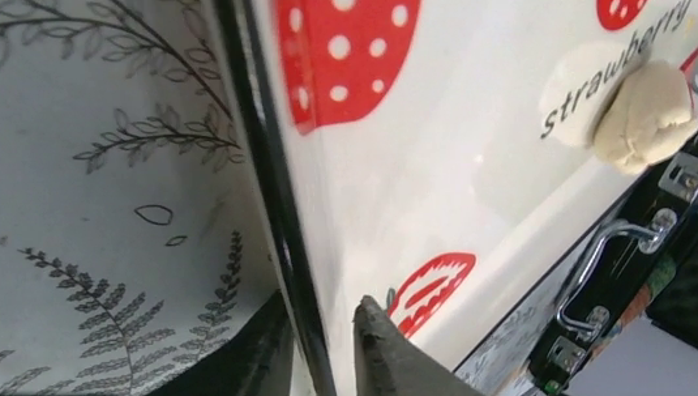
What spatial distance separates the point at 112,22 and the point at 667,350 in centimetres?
74.6

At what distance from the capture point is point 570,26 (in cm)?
17.7

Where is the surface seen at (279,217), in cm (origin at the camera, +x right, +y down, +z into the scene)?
(-1.3, 0.4, 10.8)

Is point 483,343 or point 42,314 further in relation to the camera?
point 483,343

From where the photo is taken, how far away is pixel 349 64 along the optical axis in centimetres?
11.4

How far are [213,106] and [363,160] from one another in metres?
0.047

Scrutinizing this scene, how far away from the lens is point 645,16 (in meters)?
0.216

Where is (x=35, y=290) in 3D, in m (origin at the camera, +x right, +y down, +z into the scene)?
(-0.052, 0.015, 0.090)

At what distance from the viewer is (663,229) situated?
398 millimetres

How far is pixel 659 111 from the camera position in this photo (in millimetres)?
235

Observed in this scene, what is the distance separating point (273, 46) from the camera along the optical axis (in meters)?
0.092

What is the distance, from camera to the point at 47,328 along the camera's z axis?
95 millimetres

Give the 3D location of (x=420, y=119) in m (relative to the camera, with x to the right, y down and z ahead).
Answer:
(0.018, -0.020, 0.144)

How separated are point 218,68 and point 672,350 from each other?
726 millimetres

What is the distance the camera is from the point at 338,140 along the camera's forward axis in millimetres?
124

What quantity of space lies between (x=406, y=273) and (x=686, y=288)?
55.4cm

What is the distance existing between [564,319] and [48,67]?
444 millimetres

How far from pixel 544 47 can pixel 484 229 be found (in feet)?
0.256

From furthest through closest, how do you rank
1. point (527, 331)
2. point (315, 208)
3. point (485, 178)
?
point (527, 331)
point (485, 178)
point (315, 208)

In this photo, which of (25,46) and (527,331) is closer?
(25,46)

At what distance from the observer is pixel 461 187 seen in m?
0.185

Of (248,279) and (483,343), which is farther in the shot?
(483,343)

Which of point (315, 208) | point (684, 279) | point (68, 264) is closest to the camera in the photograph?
point (68, 264)
